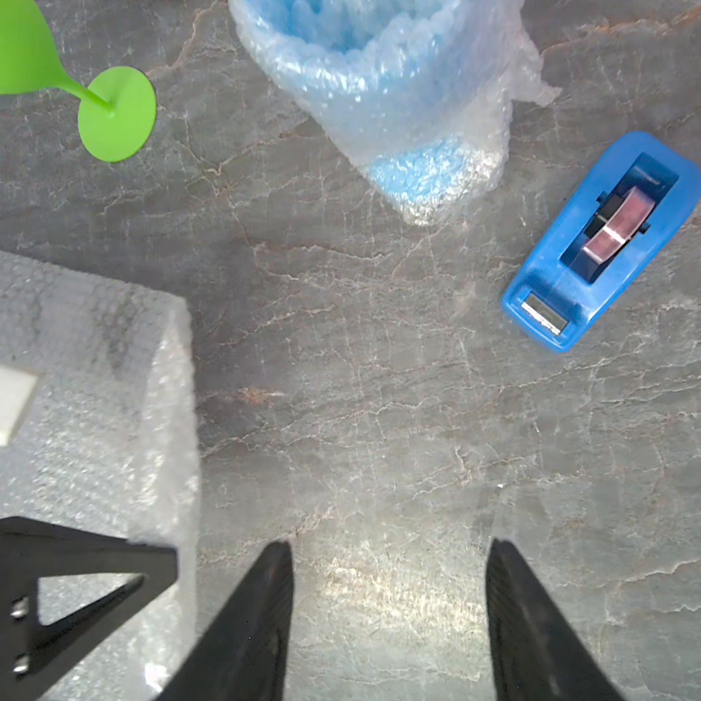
> After a quarter turn to the left, which edge would the blue tape dispenser be closer to, the bottom or top?
top
> Which way should the blue tape dispenser slide to reach the farther side edge of the photo, left or right?
left
